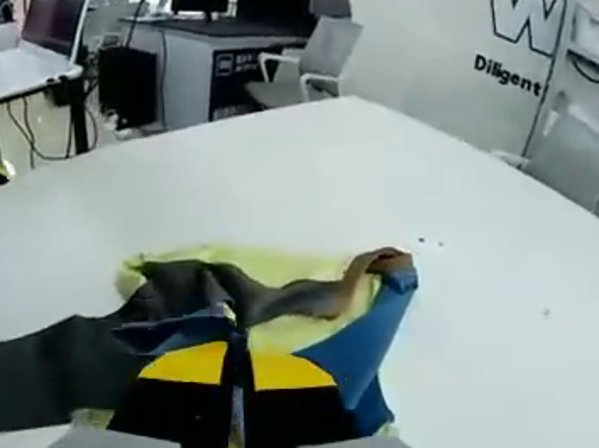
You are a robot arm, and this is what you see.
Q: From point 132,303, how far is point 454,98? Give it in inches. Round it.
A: 102 in.
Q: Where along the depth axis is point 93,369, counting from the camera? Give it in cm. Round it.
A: 23 cm.
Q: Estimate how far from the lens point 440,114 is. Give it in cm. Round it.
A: 242 cm.
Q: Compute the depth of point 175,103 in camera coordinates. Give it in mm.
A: 2239 mm.
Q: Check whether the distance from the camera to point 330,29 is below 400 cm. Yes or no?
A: Yes.
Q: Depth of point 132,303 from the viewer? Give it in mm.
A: 276 mm.
